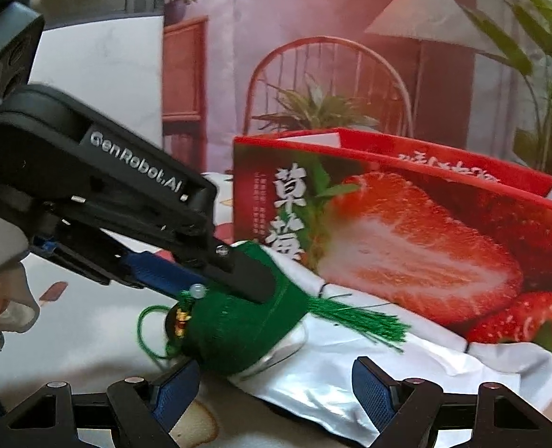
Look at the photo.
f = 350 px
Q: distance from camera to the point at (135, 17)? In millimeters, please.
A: 1058 millimeters
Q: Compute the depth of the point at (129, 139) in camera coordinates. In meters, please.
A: 0.099 meters
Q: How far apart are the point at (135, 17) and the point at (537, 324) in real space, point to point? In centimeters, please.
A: 137.7 centimeters
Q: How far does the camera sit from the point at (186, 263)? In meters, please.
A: 0.143 meters
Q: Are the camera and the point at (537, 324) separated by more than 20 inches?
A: No
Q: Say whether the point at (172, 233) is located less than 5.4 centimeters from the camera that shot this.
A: No
